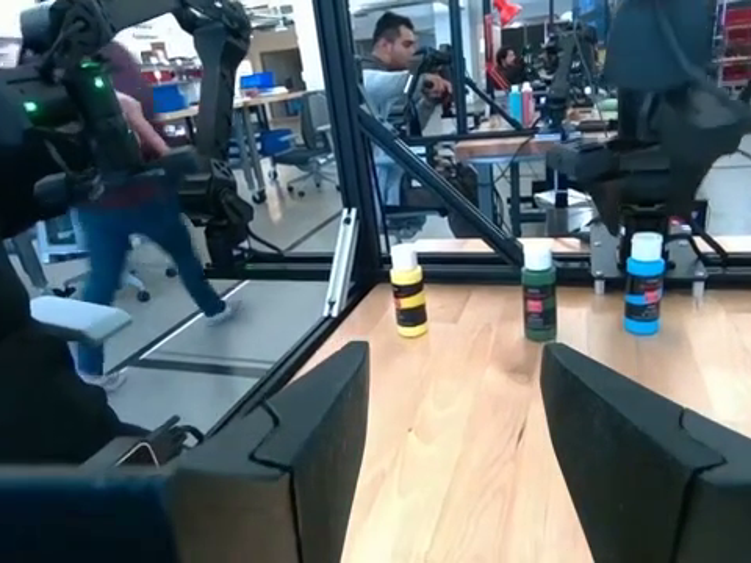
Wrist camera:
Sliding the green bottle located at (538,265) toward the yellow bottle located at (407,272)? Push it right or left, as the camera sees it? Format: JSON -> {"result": "left"}
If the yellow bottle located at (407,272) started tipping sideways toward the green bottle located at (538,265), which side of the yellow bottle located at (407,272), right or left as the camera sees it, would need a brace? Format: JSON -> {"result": "right"}
